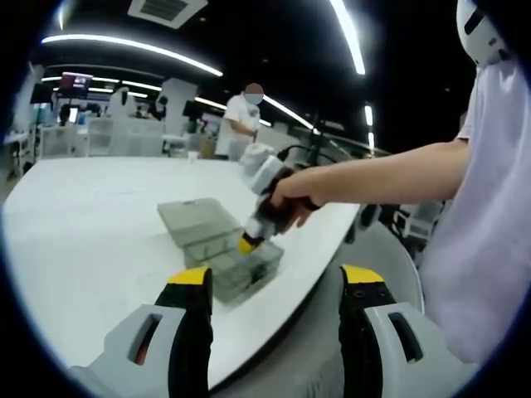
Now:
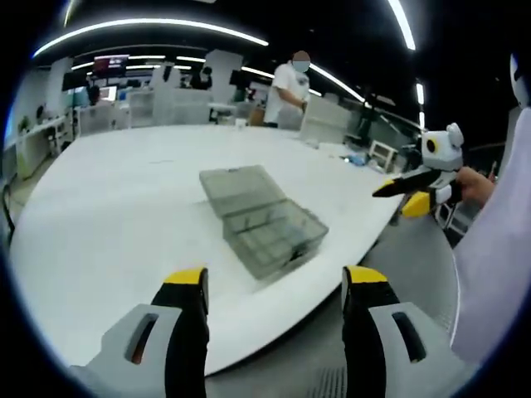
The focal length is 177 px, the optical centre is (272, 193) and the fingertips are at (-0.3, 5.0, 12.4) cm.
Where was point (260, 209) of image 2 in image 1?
[217, 238]
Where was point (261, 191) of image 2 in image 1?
[217, 222]
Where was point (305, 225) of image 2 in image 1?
[261, 250]
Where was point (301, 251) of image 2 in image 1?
[261, 274]
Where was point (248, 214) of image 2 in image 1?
[206, 243]
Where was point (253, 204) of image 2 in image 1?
[210, 234]
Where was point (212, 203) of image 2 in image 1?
[172, 234]
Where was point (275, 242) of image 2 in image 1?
[234, 268]
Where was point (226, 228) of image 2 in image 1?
[186, 257]
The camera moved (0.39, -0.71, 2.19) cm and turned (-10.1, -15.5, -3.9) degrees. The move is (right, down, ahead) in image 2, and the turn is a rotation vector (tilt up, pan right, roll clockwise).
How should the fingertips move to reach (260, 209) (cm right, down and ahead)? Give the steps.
Same point in image 1: (217, 238)
Lens distortion: small
Corrected for the turn = (217, 238) rotated by (10.1, 15.5, 3.9) degrees = (266, 202)
Shift in y = 202 − 209 = -7 px, too small to triangulate
Estimated depth ≈ 33.7 cm
Right of the camera = (x − centre x) × depth / focal length = (260 − 272) × 33.7 / 177 = -2.3 cm
Down from the camera = (y − centre y) × depth / focal length = (209 − 193) × 33.7 / 177 = 3.0 cm
From the fingertips = (right, down, depth) − fingertips = (-2.3, 3.0, 33.7) − (-0.3, 5.0, 12.4) = (-2.0, -2.0, 21.3) cm
Would closing now pinch that exact spot? no
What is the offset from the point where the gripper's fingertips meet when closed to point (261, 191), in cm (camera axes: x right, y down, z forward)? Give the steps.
Same point in image 1: (217, 222)
Lens distortion: small
Corrected for the turn = (217, 222) rotated by (10.1, 15.5, 3.9) degrees = (266, 188)
Shift in x = 266 − 261 = 5 px, too small to triangulate
Estimated depth ≈ 38.5 cm
Right of the camera ≈ -2.2 cm
Down from the camera ≈ -0.3 cm
From the fingertips = (right, down, depth) − fingertips = (-2.2, -0.3, 38.5) − (-0.3, 5.0, 12.4) = (-1.9, -5.3, 26.1) cm
Would closing now pinch that exact spot? no
